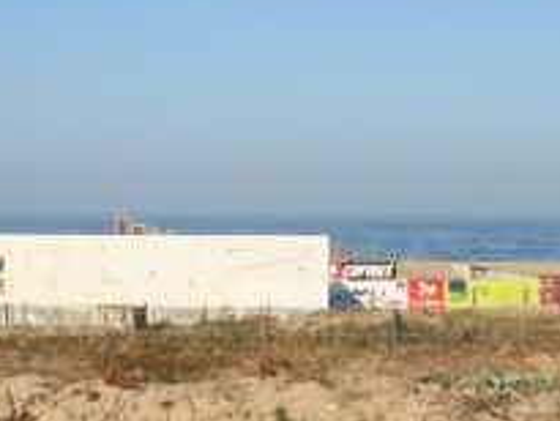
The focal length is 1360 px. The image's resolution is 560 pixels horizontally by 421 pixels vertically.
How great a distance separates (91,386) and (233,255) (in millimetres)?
25232

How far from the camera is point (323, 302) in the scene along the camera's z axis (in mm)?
41203

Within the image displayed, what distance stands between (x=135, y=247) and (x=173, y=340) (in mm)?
9799

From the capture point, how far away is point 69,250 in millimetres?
40203

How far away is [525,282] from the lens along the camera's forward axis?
4505 centimetres

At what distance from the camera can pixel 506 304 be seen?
4476 centimetres

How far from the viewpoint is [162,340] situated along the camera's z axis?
31010 mm

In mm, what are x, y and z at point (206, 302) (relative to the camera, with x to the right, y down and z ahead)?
(-2232, 2748, 40390)

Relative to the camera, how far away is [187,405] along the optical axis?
14.4 meters

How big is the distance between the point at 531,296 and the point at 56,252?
15.9 metres

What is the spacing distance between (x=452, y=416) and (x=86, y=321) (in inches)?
910

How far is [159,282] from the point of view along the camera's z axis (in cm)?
4052

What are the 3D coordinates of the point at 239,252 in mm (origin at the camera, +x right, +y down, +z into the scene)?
(-1268, 1295, 40857)

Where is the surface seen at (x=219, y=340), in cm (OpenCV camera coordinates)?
(-141, 301, 3129)

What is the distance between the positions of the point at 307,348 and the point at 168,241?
41.4 ft

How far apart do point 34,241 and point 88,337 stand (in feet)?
32.5

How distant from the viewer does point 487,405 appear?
47.6ft

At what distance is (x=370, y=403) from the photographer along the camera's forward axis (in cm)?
1449
